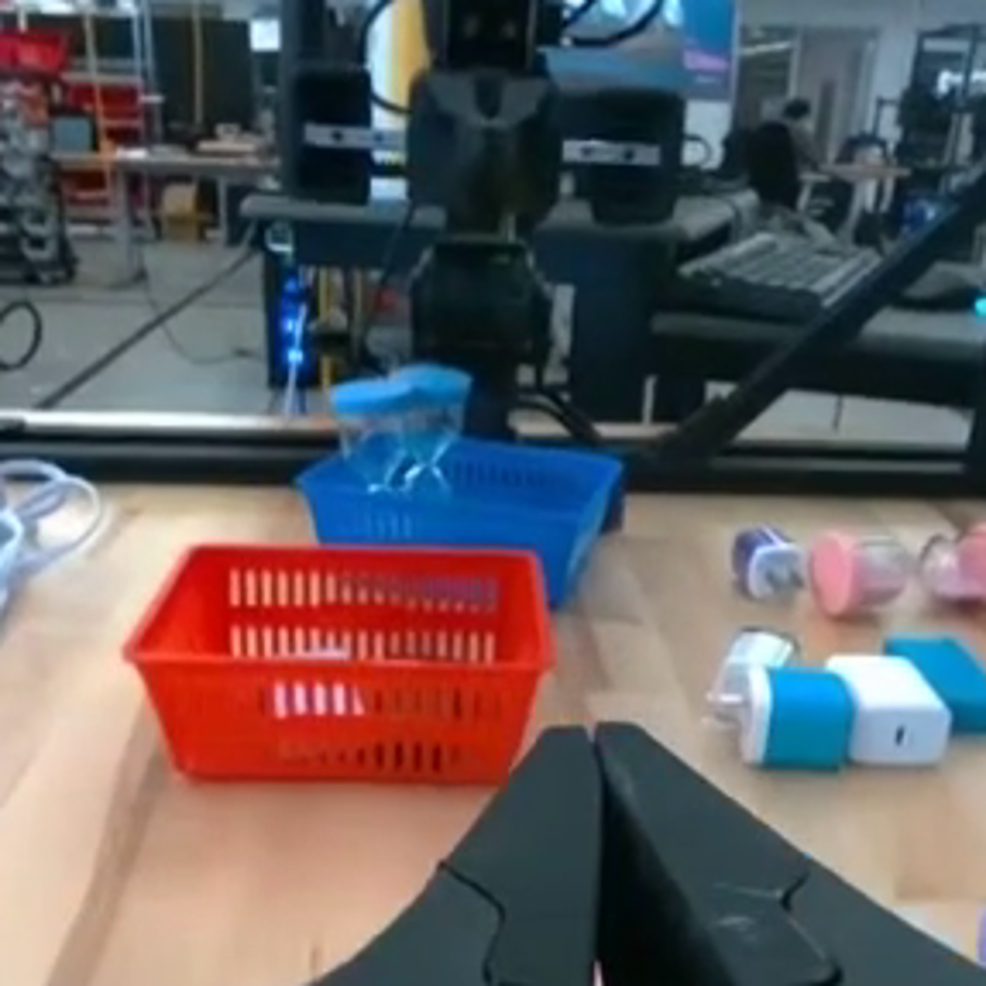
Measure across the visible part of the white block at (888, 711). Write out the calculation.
True size ≈ 4.5 cm
Edges: (888, 657), (888, 764)
Apparent size = 764 − 657 = 107 px
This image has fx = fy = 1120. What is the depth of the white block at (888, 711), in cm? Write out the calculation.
Distance = focal length × true size / apparent size = 1120 × 4.5 / 107 = 47.1 cm
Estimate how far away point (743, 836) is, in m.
0.079
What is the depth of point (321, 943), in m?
0.334
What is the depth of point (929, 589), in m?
0.604
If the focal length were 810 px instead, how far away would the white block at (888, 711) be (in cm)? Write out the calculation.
Distance = focal length × true size / apparent size = 810 × 4.5 / 107 = 34.1 cm
